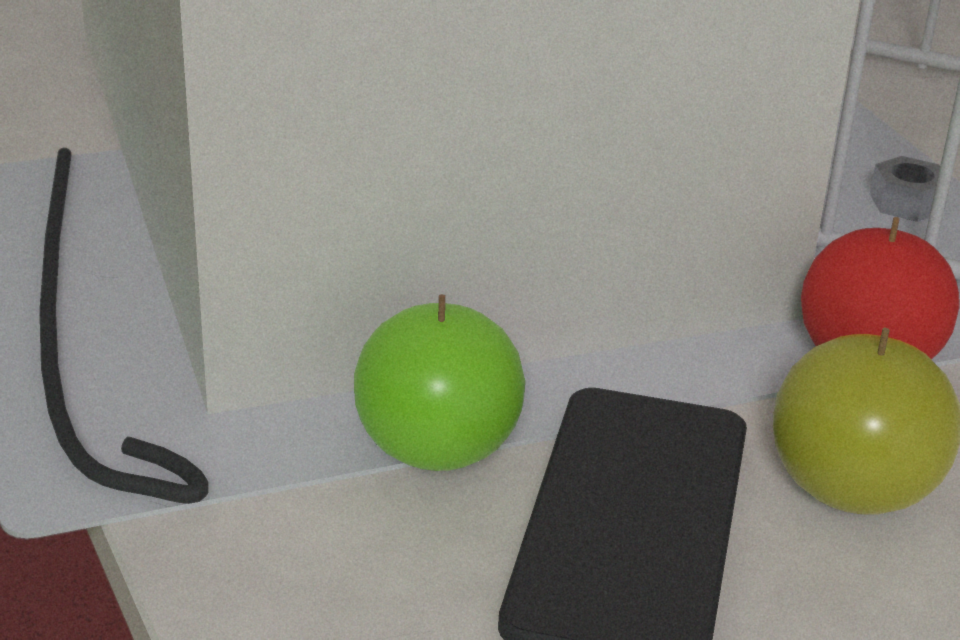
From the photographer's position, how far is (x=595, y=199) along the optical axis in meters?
0.624

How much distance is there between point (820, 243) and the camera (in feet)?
2.427

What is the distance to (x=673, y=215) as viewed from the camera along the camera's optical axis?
641 mm

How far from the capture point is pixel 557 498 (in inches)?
22.46

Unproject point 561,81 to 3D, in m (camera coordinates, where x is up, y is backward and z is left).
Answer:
(0.088, -0.591, -0.030)

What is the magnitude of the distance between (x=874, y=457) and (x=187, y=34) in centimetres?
27.4

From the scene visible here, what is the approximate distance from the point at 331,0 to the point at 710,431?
0.705 feet

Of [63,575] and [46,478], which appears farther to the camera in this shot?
[63,575]

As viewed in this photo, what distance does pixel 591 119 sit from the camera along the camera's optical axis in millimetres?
604

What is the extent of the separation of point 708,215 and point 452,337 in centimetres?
13.8

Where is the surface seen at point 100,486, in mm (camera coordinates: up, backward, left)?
(-60, -579, 138)

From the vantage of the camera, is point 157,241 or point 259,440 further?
point 157,241

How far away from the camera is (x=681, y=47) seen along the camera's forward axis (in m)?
0.600

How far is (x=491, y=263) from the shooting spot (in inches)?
24.58

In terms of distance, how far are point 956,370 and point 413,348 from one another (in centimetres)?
24.6

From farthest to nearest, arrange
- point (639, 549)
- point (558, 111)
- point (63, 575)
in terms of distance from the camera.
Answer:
point (63, 575) → point (558, 111) → point (639, 549)

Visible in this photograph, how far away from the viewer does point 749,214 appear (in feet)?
2.143

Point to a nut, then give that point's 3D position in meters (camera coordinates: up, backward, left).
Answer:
(904, 187), at (0.064, -0.765, -0.203)
